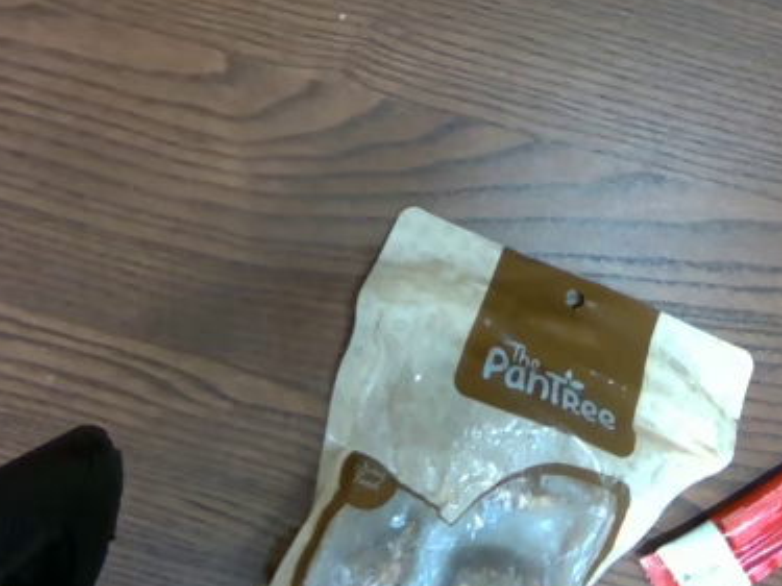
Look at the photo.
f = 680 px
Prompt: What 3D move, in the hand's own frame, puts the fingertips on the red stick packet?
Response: right by 11.8 centimeters, down by 15.1 centimeters, forward by 11.7 centimeters

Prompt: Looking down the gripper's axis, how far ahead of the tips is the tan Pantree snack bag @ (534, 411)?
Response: 12.0 centimeters

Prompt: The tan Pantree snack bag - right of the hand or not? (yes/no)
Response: yes

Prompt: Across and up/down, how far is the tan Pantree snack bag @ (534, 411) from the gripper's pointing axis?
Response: right by 2.4 centimeters, down by 9.5 centimeters

